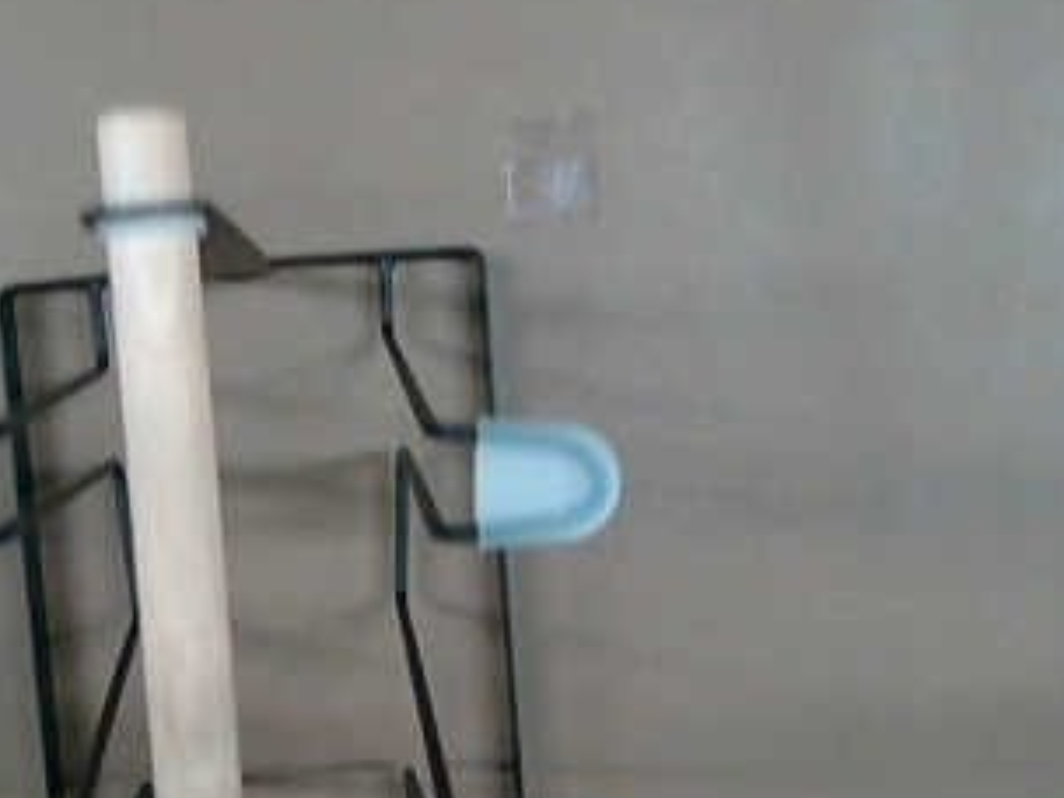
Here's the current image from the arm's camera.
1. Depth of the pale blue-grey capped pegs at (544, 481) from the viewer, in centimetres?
22.8 cm
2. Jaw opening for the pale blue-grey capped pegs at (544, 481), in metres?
0.025 m
